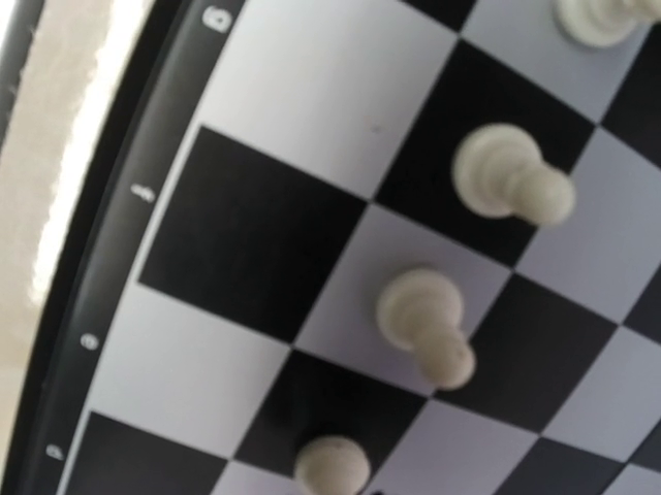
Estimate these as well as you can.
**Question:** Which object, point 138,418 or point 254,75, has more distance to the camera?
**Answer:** Point 138,418 lies farther out.

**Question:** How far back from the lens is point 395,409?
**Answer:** The camera is 10.7 centimetres from point 395,409.

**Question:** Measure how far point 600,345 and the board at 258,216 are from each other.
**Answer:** Roughly 7.8 centimetres in a straight line.

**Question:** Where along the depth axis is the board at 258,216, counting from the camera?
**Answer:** Roughly 8.9 centimetres.

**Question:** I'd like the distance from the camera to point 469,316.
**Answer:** Roughly 10.0 centimetres.

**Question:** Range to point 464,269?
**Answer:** Its depth is about 9.6 centimetres.

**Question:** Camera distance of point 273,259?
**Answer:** Around 9.3 centimetres.

